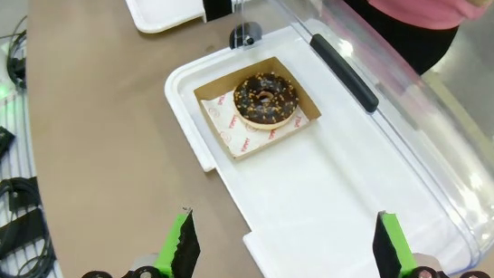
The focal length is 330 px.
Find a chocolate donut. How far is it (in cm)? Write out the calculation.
Position in the image: (265, 98)
Opposite edges: (240, 114), (293, 87)
Apparent size = sqrt((293 - 240)**2 + (114 - 87)**2) = 59 px
Physical size ~ 9.0 cm
Distance from the camera = focal length * physical size / apparent size = 330 * 9.0 / 59 = 50.3 cm
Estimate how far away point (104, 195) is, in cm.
41.6
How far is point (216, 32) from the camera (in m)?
0.58
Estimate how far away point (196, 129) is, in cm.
44.5
